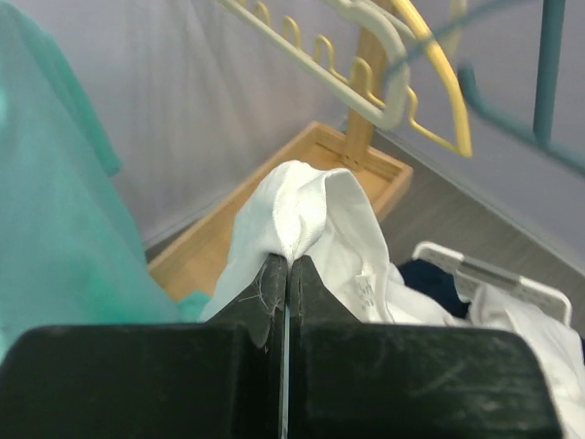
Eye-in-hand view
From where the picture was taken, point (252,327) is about 7.7cm away.
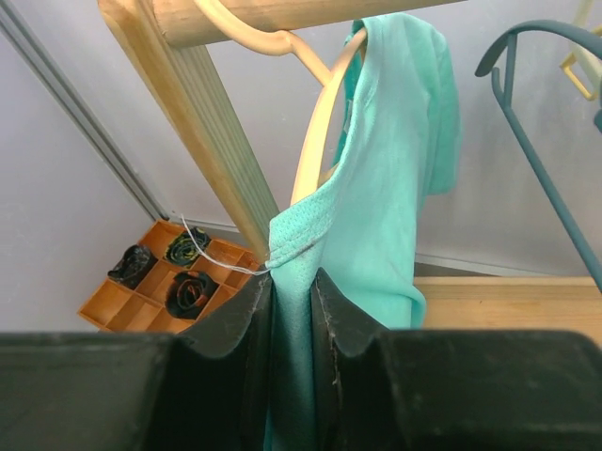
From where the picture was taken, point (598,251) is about 56.1cm away.
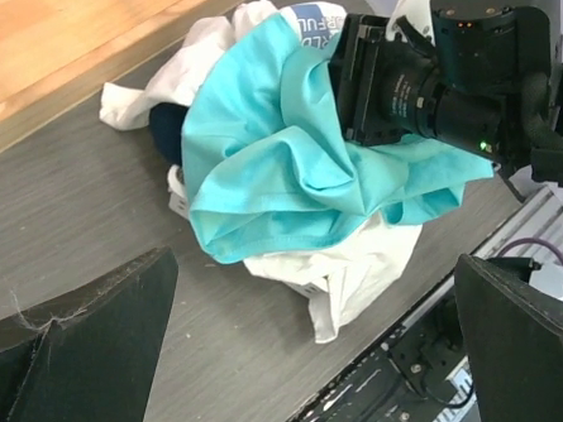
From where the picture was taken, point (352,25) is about 36.8cm away.
